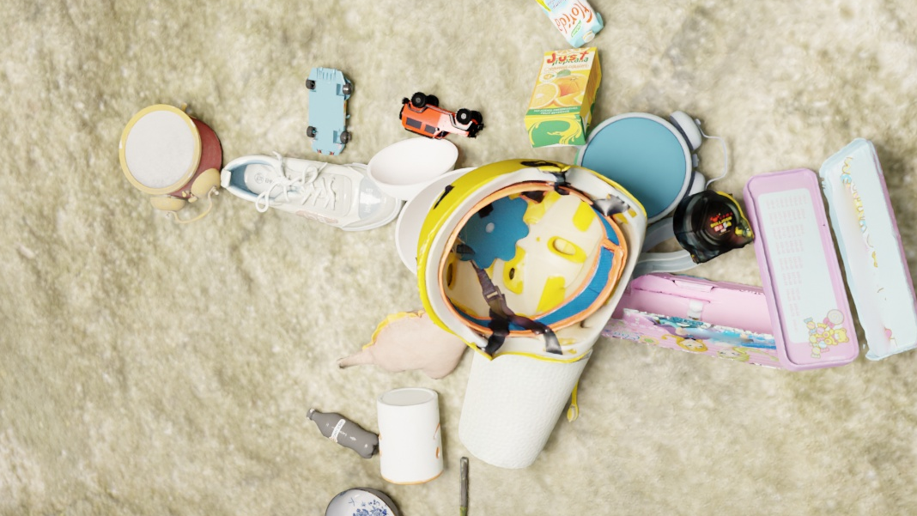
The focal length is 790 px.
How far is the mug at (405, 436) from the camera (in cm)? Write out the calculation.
Edges: (405, 387), (413, 484)
Real size ≈ 12.6 cm
Size in the image = √((413 - 405)² + (484 - 387)²) = 97 px
Depth = focal length × real size / size in the image = 790 × 12.6 / 97 = 102.6 cm
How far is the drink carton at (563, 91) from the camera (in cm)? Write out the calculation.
Edges: (575, 48), (551, 146)
Real size ≈ 10.9 cm
Size in the image = √((575 - 551)² + (146 - 48)²) = 101 px
Depth = focal length × real size / size in the image = 790 × 10.9 / 101 = 85.3 cm
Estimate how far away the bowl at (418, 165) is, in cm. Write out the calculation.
Edges: (379, 188), (447, 139)
Real size ≈ 10.1 cm
Size in the image = √((447 - 379)² + (188 - 139)²) = 84 px
Depth = focal length × real size / size in the image = 790 × 10.1 / 84 = 95.0 cm
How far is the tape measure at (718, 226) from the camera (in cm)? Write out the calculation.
Edges: (675, 238), (744, 211)
Real size ≈ 7.6 cm
Size in the image = √((744 - 675)² + (238 - 211)²) = 74 px
Depth = focal length × real size / size in the image = 790 × 7.6 / 74 = 81.1 cm
